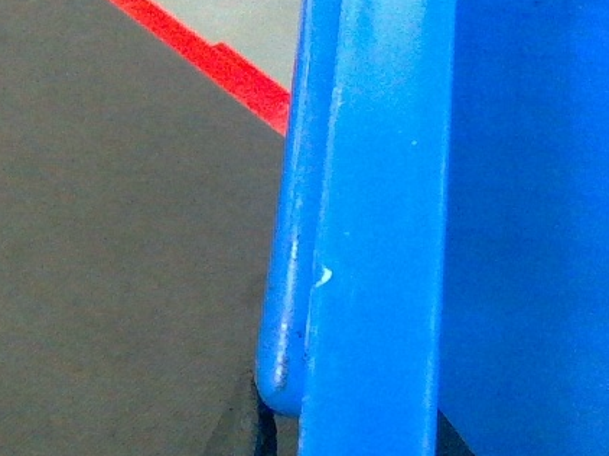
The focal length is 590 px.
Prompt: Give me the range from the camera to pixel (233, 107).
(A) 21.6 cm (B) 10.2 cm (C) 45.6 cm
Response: (C) 45.6 cm

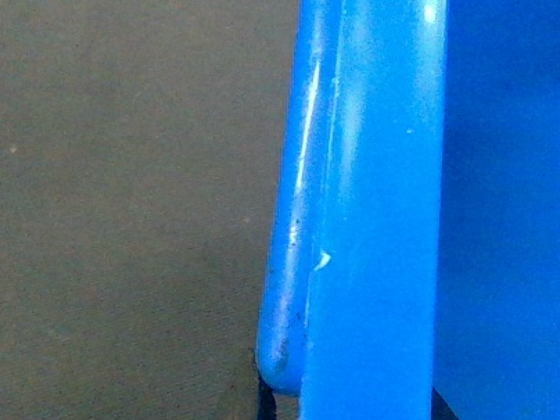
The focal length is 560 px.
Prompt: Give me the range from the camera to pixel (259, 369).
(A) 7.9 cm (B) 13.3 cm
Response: (A) 7.9 cm

